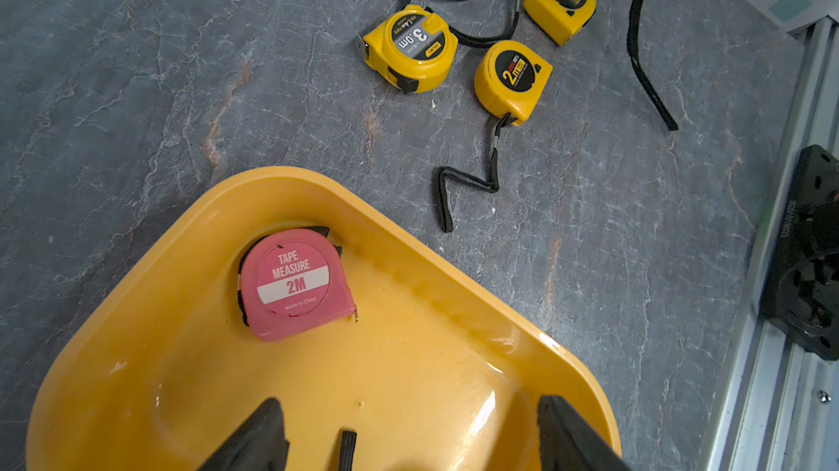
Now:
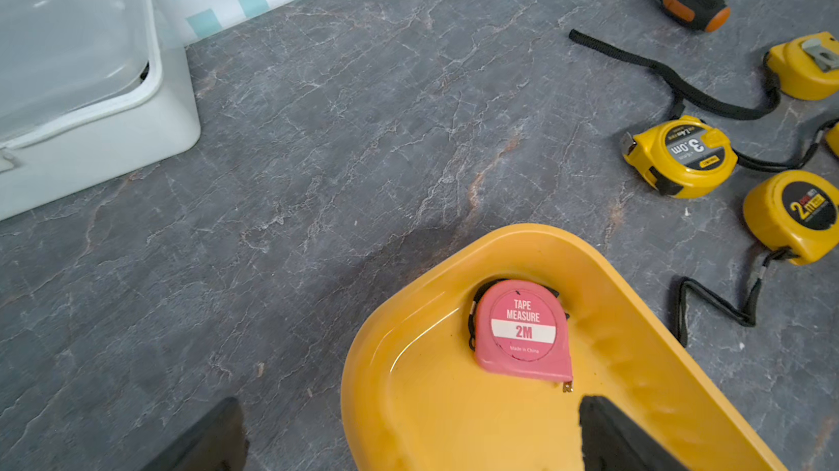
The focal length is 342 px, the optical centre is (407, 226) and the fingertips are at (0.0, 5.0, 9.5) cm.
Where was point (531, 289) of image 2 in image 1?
[293, 237]
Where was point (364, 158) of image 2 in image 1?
[33, 147]
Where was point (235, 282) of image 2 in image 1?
out of view
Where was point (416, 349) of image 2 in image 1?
[186, 357]
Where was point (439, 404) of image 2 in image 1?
[233, 399]
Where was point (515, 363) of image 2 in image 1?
[294, 321]
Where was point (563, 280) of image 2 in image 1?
[322, 214]
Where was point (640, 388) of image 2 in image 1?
[417, 287]
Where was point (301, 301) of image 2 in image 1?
out of view
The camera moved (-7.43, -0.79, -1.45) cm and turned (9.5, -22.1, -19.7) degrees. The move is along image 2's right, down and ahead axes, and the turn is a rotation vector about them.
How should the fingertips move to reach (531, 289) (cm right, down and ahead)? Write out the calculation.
Match in image 1: (293, 237)
Lens distortion: small
With the camera's turn undone = (293, 237) rotated by (-9.5, 22.1, 19.7) degrees = (419, 276)
Shift in x = 419 - 531 = -112 px
Pixels from centre = 419 - 407 = 12 px
Depth = (focal length * move right - pixels from centre * move ahead) / shift = (342 * (-7.43) - 12 * (-1.45)) / (-112) = (-2541.06 - (-17.4)) / (-112) = -2523.66 / (-112) = 22.5 cm
Right of the camera ~ 8.2 cm
Down from the camera ~ 3.9 cm
From the fingertips = (right, down, depth) - fingertips = (8.2, 3.9, 22.5) - (0.0, 5.0, 9.5) = (8.2, -1.1, 13.0) cm
If I closed now, would that point be between the fingertips? no
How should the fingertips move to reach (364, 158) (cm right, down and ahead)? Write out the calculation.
Match in image 1: (33, 147)
Lens distortion: small
With the camera's turn undone = (33, 147) rotated by (-9.5, 22.1, 19.7) degrees = (275, 147)
Shift in x = 275 - 364 = -89 px
Pixels from centre = 275 - 407 = -132 px
Depth = (focal length * move right - pixels from centre * move ahead) / shift = (342 * (-7.43) - (-132) * (-1.45)) / (-89) = (-2541.06 - 191.4) / (-89) = -2732.46 / (-89) = 30.7 cm
Right of the camera ~ -3.9 cm
Down from the camera ~ -5.7 cm
From the fingertips = (right, down, depth) - fingertips = (-3.9, -5.7, 30.7) - (0.0, 5.0, 9.5) = (-3.9, -10.7, 21.2) cm
If I closed now, would that point be between the fingertips? no
